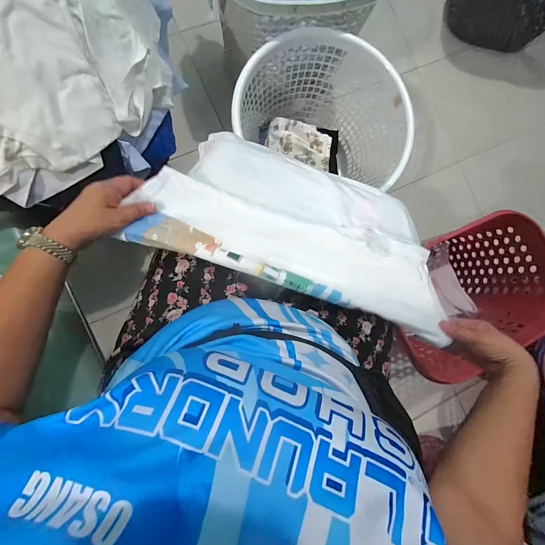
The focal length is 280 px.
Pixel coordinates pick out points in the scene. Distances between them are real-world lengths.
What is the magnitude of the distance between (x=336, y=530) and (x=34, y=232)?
420mm

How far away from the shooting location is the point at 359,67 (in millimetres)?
771

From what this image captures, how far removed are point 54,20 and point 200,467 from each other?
594mm

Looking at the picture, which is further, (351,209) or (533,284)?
(533,284)

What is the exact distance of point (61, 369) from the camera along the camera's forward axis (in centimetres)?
47.8

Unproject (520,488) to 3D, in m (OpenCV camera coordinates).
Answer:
(0.278, 0.241, 0.311)

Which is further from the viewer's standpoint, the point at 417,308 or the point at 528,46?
the point at 528,46

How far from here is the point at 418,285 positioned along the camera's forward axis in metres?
0.468

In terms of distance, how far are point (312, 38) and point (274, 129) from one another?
0.231 meters

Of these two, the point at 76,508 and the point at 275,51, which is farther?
the point at 275,51

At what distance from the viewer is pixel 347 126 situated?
2.938 feet

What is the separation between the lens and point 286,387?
234mm

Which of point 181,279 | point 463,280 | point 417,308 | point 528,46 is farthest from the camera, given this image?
point 528,46

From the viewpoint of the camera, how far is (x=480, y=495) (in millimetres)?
301

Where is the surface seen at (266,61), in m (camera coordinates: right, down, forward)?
(-0.012, -0.525, 0.676)

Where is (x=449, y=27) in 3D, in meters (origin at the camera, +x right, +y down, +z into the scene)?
(0.674, -0.930, 1.006)

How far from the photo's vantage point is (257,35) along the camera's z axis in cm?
67.9

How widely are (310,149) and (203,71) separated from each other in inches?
19.95

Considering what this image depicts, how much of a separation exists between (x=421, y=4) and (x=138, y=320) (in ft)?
4.585

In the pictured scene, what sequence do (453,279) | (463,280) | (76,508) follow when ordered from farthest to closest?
1. (463,280)
2. (453,279)
3. (76,508)

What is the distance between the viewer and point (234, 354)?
271 millimetres

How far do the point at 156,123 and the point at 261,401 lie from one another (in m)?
0.577

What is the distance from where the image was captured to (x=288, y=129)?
796mm
